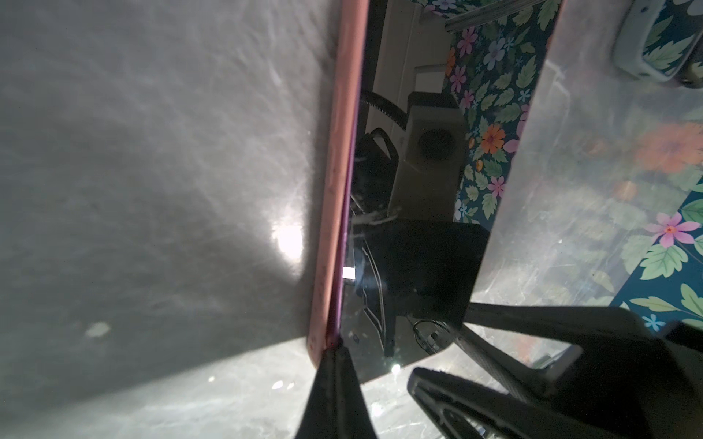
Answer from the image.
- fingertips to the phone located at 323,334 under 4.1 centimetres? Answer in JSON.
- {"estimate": true}
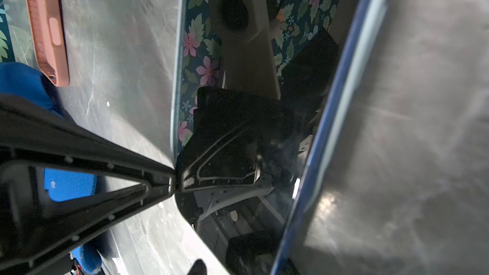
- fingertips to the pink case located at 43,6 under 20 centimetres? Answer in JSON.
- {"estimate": false}
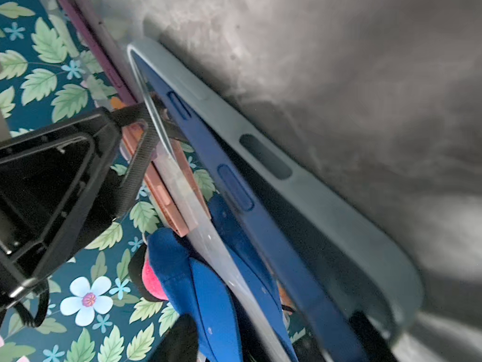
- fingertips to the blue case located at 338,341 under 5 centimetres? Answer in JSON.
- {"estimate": true}
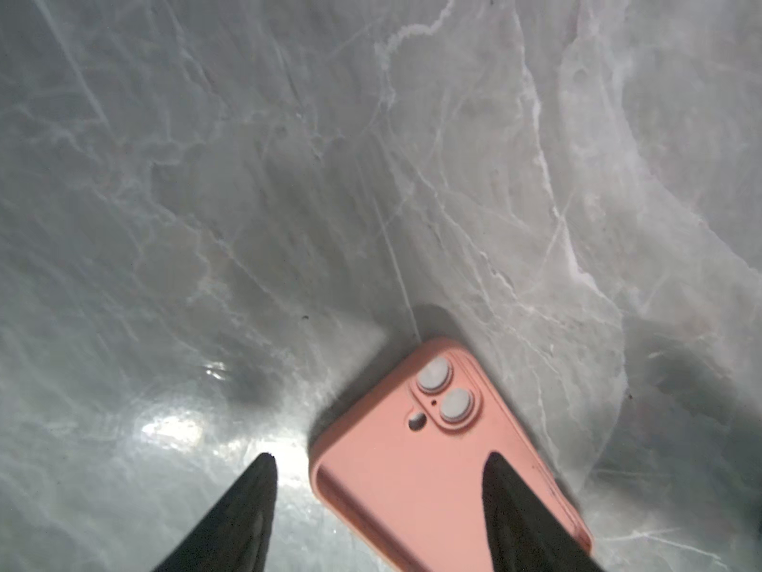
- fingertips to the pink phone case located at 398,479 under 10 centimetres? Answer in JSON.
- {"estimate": true}
